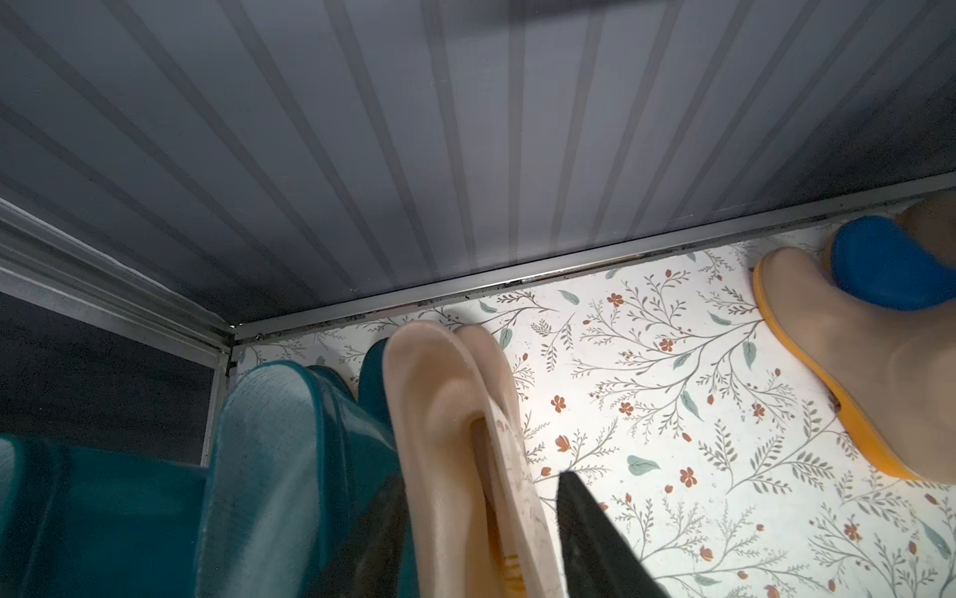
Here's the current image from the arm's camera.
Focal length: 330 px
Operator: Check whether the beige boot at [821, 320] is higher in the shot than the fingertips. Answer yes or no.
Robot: yes
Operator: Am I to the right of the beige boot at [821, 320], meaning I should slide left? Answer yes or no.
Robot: no
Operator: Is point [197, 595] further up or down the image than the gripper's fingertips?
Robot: down
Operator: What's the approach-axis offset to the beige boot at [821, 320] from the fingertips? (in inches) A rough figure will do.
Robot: 9
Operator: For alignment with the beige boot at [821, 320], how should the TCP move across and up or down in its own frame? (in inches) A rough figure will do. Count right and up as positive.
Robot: 14, -3
